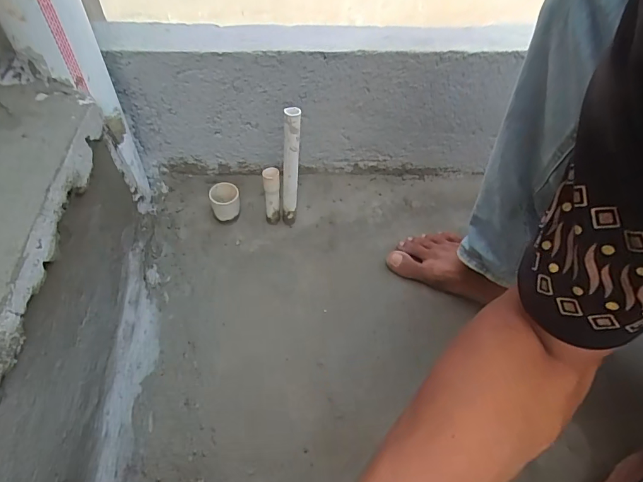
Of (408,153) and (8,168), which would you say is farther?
(408,153)

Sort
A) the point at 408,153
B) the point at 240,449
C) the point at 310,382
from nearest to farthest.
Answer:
the point at 240,449 < the point at 310,382 < the point at 408,153

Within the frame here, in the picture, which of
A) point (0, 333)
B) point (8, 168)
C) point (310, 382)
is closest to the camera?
point (0, 333)

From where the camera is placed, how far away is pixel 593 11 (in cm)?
31.5

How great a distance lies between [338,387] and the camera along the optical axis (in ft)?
1.734

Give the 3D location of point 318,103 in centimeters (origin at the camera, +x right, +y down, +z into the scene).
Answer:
(-0.7, -20.7, 60.5)

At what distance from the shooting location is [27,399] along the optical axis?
322 millimetres

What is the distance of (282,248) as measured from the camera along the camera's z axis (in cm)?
64.8

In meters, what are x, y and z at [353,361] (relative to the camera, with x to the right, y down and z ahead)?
(0.042, 0.164, 0.551)

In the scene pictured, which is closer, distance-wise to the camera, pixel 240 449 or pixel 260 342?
pixel 240 449

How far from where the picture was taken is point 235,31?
0.557m

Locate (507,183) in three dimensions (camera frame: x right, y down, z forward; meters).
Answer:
(0.200, -0.062, 0.459)

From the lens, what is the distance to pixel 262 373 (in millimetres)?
533

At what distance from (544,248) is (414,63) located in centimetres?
38.5

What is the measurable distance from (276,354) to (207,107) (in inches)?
15.04

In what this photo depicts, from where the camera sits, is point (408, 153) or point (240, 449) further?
point (408, 153)

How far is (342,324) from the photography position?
584mm

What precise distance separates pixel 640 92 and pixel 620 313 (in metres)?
0.128

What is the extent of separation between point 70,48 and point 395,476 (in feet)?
1.658

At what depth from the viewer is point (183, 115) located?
1.969ft

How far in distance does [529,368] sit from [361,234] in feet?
1.291

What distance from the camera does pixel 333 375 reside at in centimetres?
53.8

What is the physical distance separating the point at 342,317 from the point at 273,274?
0.125 m
